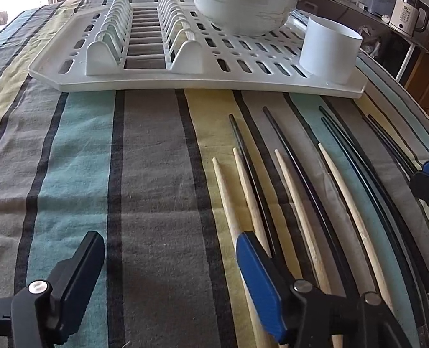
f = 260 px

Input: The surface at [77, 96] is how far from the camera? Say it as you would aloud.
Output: One hundred ninety-two millimetres
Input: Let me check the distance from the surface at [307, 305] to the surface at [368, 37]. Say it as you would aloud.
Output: One thousand seven hundred thirty-six millimetres
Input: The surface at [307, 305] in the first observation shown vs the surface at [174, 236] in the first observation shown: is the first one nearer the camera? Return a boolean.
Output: True
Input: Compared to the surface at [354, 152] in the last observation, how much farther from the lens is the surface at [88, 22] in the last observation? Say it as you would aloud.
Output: Ninety-one millimetres
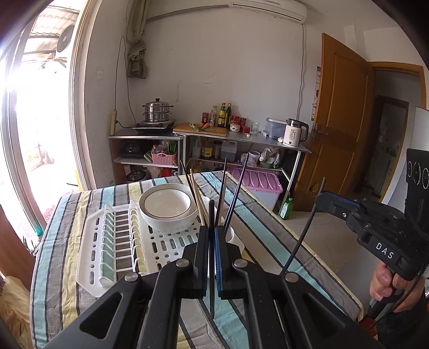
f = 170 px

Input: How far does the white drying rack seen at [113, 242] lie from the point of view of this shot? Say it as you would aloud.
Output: Three hundred forty millimetres
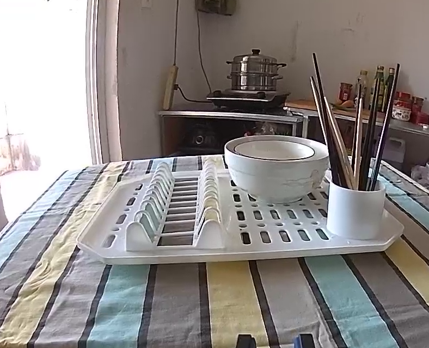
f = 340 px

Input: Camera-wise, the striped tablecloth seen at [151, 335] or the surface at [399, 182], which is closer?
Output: The striped tablecloth seen at [151, 335]
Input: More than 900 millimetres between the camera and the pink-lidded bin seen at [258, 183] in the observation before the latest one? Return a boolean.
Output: True
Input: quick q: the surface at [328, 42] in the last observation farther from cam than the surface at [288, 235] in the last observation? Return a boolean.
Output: True
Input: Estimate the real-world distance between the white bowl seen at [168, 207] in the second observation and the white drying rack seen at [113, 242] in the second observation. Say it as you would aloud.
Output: One hundred seventy-four millimetres
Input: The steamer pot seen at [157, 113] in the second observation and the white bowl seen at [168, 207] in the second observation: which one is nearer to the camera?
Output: The white bowl
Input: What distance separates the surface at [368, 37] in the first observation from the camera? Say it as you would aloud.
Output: One thousand two hundred twenty-five millimetres
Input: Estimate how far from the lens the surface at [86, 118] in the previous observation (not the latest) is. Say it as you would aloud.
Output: Nine hundred twenty-two millimetres
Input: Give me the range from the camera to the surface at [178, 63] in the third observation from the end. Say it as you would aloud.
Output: Two hundred fifteen millimetres
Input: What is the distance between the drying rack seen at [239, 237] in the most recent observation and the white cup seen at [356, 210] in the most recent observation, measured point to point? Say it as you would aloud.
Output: One hundred thirty-seven millimetres
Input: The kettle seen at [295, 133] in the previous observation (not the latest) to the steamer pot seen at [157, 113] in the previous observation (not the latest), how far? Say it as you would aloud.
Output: One thousand two hundred twenty-three millimetres
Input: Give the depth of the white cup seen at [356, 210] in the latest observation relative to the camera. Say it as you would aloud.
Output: Three hundred forty-eight millimetres
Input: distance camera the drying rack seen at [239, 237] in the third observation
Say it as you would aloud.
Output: Three hundred seventy-seven millimetres
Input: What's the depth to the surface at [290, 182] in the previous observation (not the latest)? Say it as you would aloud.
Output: One thousand four hundred forty-two millimetres
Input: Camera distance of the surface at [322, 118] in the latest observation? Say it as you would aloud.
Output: Four hundred three millimetres
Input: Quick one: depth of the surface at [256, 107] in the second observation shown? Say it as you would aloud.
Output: One thousand five hundred twenty-six millimetres
